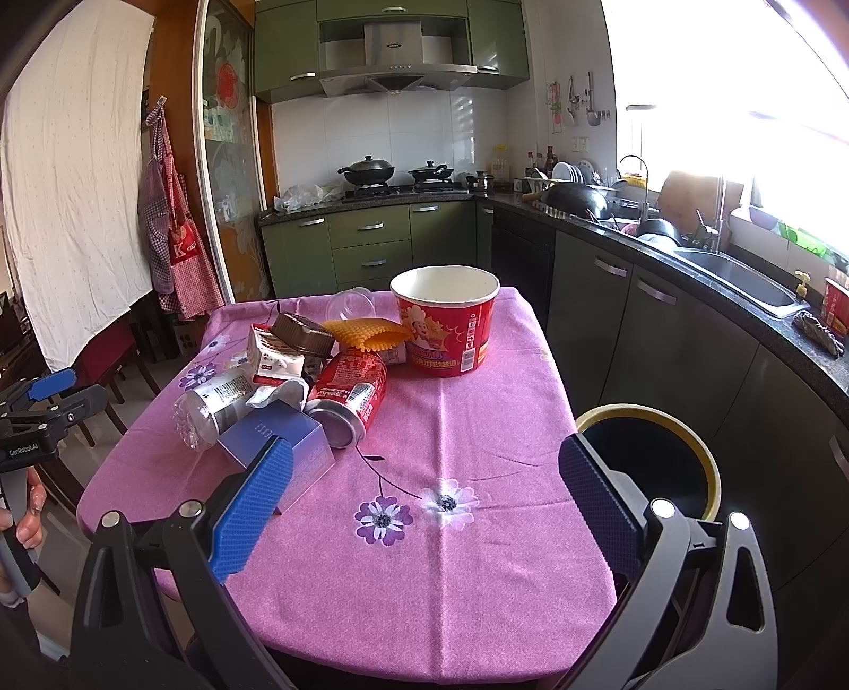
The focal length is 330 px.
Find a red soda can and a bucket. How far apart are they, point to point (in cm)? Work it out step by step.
Red soda can: at (351, 393), depth: about 29.6 cm
Bucket: at (451, 324), depth: about 35.1 cm
Difference across the image: about 11.9 cm
Depth difference = 35.1 - 29.6 = 5.5 cm
Straight-line distance = sqrt(difference across the image^2 + depth difference^2) = sqrt(11.9^2 + 5.5^2) = 13.1 cm
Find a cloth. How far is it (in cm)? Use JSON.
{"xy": [451, 558], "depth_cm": 20.4}
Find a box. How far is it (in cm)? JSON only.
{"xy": [305, 458], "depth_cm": 25.2}
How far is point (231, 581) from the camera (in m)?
0.176
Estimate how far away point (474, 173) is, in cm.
208.8
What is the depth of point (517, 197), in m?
1.512
